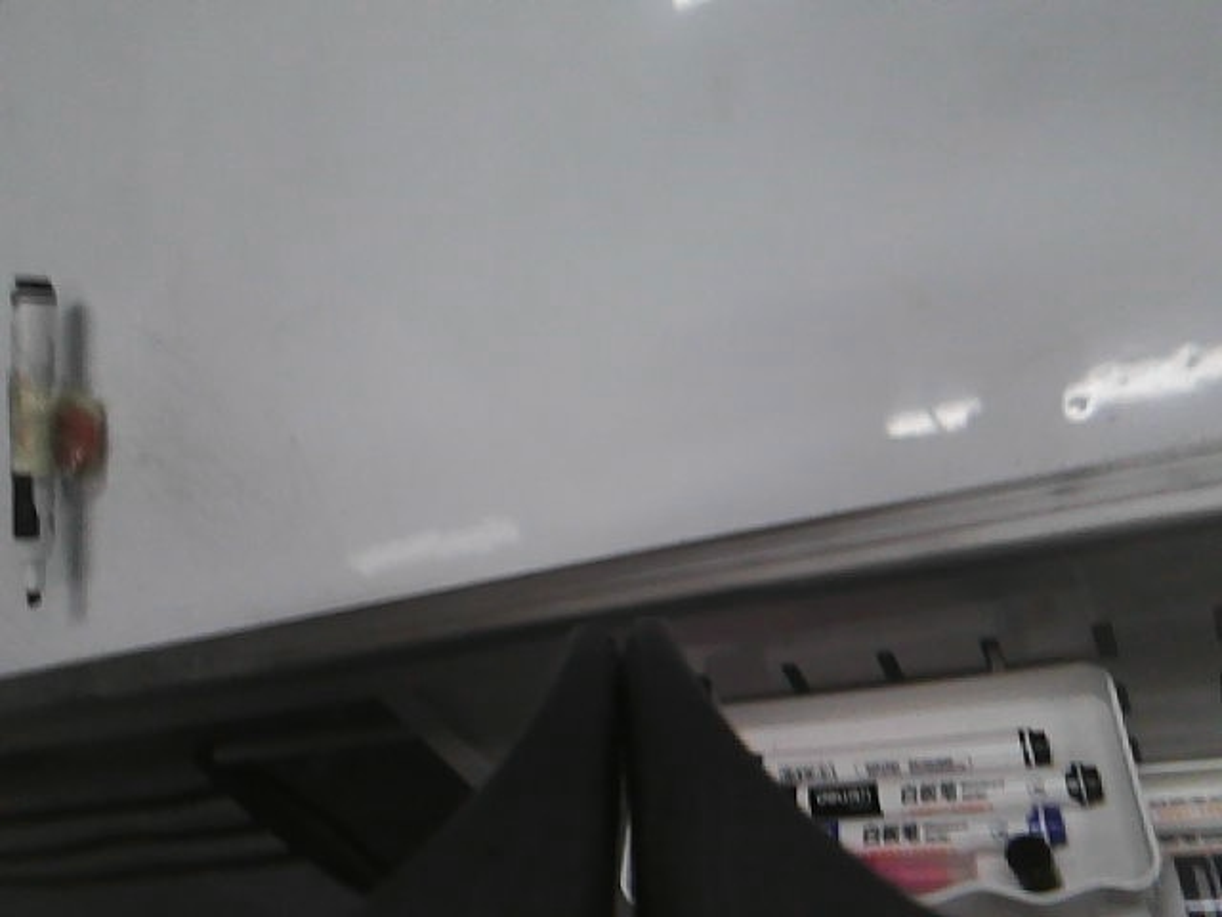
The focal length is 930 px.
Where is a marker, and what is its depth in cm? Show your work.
Pixel: (35, 316)
Edge pixels: (30, 604), (34, 277)
Size in the image = √((34 − 30)² + (604 − 277)²) = 327 px
Real size ≈ 14.2 cm
Depth = focal length × real size ÷ size in the image = 930 × 14.2 ÷ 327 = 40.4 cm
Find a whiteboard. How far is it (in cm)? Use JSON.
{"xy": [464, 291], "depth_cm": 31.9}
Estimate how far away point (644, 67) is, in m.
0.29
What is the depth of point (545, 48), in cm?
30.5
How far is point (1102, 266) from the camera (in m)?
0.25
